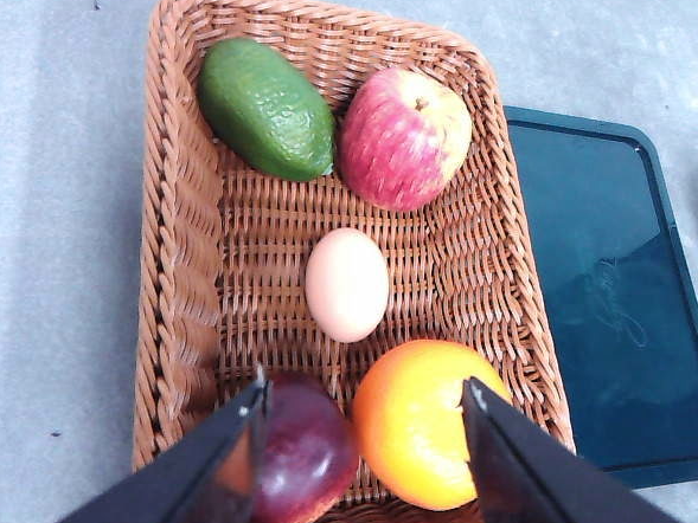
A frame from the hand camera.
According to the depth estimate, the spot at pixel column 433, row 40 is 32.6 cm from the camera.
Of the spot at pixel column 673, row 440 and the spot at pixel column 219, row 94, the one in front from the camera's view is the spot at pixel column 219, row 94.
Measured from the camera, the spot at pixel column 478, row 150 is 32.4 cm away.
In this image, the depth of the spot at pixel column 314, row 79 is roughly 33.4 cm.
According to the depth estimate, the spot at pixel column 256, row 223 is 30.5 cm from the camera.
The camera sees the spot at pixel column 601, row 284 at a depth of 38.2 cm.
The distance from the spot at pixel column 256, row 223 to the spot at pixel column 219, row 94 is 7.1 cm.
